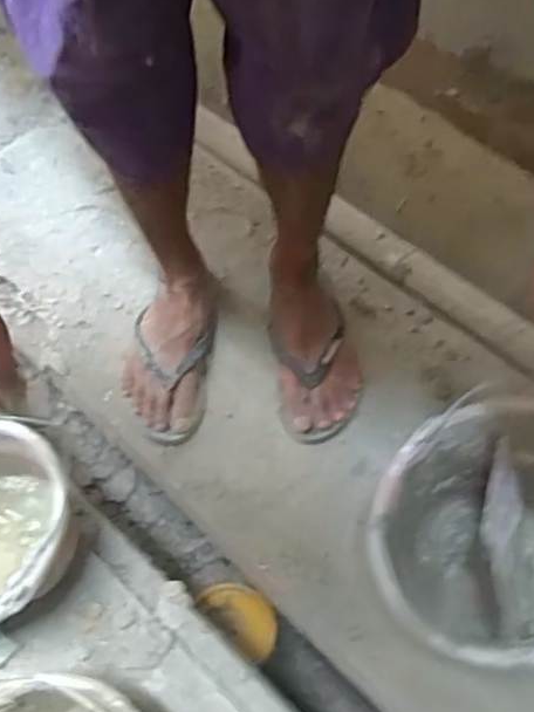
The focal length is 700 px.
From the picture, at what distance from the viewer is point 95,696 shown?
66.4 centimetres

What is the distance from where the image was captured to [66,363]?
0.890 metres

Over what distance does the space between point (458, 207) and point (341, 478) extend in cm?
60.4

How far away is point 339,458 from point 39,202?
57.0 cm

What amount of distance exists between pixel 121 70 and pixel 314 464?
47.0cm

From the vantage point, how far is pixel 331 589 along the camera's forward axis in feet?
2.414

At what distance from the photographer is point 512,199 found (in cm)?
115.5

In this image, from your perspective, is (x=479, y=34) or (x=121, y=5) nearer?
(x=121, y=5)

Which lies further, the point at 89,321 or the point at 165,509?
the point at 165,509

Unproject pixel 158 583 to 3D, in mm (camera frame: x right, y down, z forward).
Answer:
(-141, 298, 888)

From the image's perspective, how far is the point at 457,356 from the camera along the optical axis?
2.890 ft

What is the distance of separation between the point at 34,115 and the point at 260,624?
5.575 feet

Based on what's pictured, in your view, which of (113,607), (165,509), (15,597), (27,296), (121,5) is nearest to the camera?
(121,5)

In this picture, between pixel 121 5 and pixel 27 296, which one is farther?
pixel 27 296

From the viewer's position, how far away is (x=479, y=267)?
3.879 feet

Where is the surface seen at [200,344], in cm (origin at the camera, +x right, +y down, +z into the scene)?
(-8.2, -1.2, 85.9)

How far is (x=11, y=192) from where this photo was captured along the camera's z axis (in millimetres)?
1019

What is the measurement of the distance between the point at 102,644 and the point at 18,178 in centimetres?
66.5

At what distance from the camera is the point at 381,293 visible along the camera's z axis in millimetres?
934

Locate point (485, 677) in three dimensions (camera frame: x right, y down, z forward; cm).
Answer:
(22.3, 33.0, 70.0)

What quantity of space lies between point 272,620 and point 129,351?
160.3 centimetres

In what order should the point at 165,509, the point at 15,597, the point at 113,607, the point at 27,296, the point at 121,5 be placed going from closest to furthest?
the point at 121,5, the point at 15,597, the point at 113,607, the point at 27,296, the point at 165,509

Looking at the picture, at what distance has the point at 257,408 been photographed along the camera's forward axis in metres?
0.867
